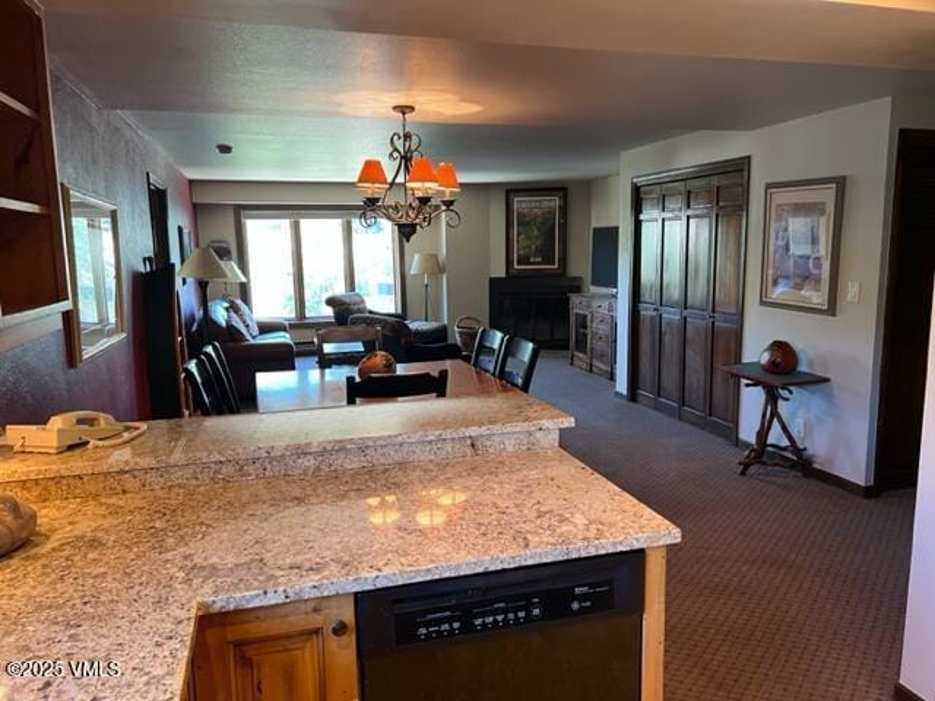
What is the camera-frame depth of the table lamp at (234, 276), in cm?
638.1
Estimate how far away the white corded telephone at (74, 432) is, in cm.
172.5
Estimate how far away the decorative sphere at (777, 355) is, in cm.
415.2
